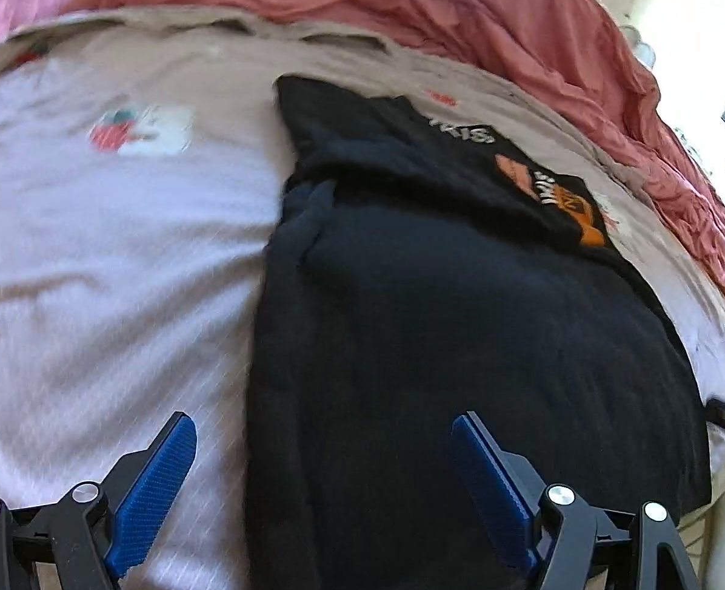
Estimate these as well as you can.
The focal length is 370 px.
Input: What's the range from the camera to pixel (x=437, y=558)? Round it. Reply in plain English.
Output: In this image, the depth of pixel (x=437, y=558) is roughly 4 inches.
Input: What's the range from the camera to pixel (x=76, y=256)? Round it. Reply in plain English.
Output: In this image, the depth of pixel (x=76, y=256) is roughly 6 inches.
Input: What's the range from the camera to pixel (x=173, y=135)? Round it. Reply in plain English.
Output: In this image, the depth of pixel (x=173, y=135) is roughly 10 inches.
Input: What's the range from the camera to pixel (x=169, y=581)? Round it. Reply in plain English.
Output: In this image, the depth of pixel (x=169, y=581) is roughly 3 inches.
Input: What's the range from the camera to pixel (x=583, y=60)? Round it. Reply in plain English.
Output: In this image, the depth of pixel (x=583, y=60) is roughly 25 inches.
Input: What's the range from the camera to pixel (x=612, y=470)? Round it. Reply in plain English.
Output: In this image, the depth of pixel (x=612, y=470) is roughly 7 inches.
